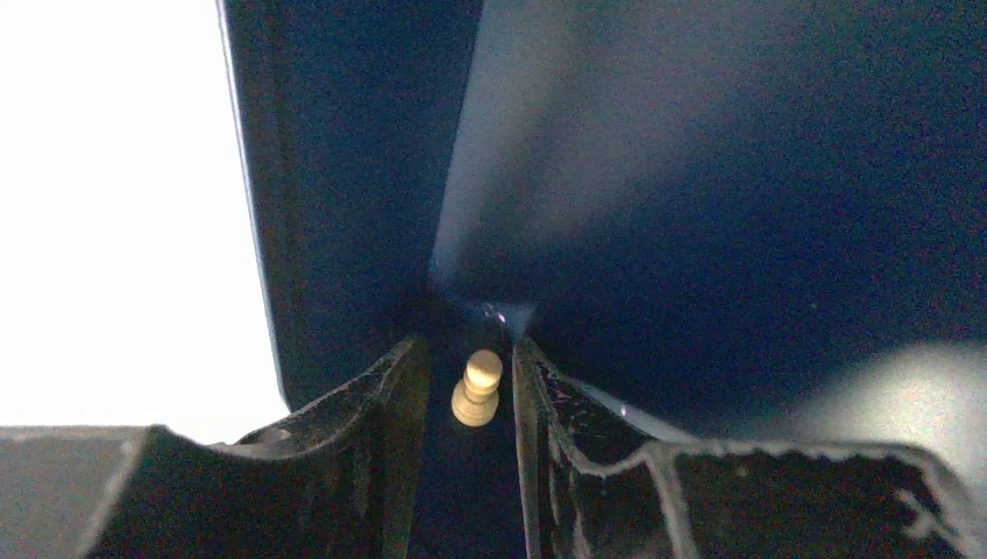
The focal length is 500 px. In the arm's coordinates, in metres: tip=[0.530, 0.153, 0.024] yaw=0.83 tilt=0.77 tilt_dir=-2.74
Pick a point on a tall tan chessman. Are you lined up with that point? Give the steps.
Tall tan chessman: pixel (474, 395)
Where the gripper would land if it went straight down: (494, 325)
Error right in the picture ≈ 0.005 m, after correcting for the viewing angle (in raw pixels, the point is left of the landing spot)
Error up in the picture ≈ -0.017 m
Picture right, in the arm's axes = (cos(yaw), sin(yaw)) = (cos(0.83), sin(0.83)) = (0.675, 0.738)
Picture up, in the arm's axes = (-sin(yaw), cos(yaw)) = (-0.738, 0.675)
Move = error right · picture right + error up · picture up = 0.005 · (0.675, 0.738) + (-0.017) · (-0.738, 0.675) = (0.016, -0.008) m
Target = tip + move = (0.530, 0.153) + (0.016, -0.008) = (0.546, 0.145) m
Length of the move = √(0.016² + (-0.008)²) = 0.018 m
Lined up (within 0.02 m)? 0.018 < 0.02, so yes
